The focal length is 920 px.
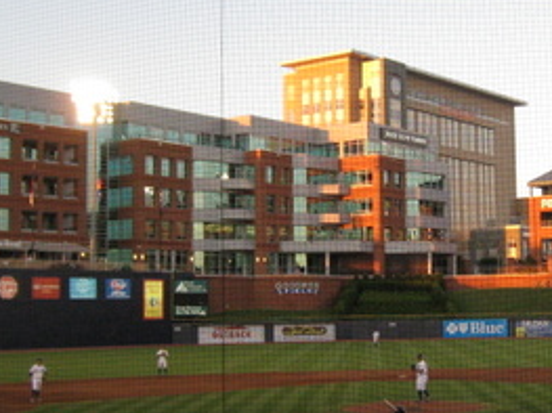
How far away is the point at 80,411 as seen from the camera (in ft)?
82.4

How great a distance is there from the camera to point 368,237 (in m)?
60.6

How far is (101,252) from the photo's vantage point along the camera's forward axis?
51.7 meters

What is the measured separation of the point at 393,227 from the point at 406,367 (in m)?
23.2

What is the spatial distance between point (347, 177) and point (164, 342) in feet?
47.7

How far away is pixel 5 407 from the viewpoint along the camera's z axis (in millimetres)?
26052

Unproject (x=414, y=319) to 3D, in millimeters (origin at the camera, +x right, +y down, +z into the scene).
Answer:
(8550, 7001, 55780)

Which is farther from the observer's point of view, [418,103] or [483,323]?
[483,323]

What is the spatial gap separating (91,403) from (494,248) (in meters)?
43.7

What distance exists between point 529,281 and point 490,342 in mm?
13811

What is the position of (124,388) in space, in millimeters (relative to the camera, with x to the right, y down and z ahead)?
(-4869, 6000, 30840)

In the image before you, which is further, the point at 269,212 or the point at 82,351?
the point at 82,351

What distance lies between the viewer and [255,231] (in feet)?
147

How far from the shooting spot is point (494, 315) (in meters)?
59.2

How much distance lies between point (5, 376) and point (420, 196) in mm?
32380

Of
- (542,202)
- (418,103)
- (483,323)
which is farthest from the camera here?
(542,202)

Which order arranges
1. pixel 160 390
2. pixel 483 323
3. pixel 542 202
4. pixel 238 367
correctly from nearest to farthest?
pixel 160 390
pixel 238 367
pixel 483 323
pixel 542 202

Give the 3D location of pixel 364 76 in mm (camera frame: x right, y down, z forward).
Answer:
(1766, -2578, 18176)

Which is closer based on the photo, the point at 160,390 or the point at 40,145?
the point at 160,390

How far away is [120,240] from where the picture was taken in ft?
123

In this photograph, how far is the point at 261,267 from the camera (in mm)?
57405

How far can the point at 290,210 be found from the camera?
146 feet

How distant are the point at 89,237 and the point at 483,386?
32.2 metres
